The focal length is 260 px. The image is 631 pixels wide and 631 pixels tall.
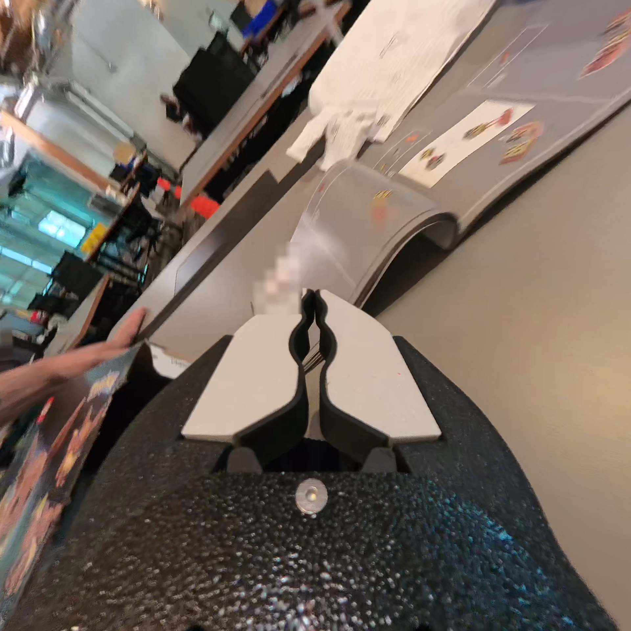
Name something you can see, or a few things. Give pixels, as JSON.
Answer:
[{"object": "open booklet", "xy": [392, 218]}]

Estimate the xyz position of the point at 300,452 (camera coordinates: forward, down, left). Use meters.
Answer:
(0.167, 0.086, 0.010)

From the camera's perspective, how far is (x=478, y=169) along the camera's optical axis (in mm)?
168

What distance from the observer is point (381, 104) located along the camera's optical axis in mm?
276

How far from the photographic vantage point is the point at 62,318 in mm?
4485

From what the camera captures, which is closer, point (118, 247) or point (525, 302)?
point (525, 302)

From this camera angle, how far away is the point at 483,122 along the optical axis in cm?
18.9

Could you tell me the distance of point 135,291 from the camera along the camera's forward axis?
258.7 cm

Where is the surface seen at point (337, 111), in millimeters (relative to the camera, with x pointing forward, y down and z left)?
(301, -232, -25)

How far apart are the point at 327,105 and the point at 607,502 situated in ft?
1.32

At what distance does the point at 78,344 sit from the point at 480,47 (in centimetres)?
254.1

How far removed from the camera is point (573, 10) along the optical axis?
187 millimetres

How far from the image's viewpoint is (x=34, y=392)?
1.191 ft

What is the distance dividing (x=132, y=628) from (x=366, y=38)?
473 millimetres

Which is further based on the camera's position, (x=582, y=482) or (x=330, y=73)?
(x=330, y=73)

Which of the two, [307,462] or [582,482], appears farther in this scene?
[307,462]

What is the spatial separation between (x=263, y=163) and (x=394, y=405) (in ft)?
1.69

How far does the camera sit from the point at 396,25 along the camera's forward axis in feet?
0.97
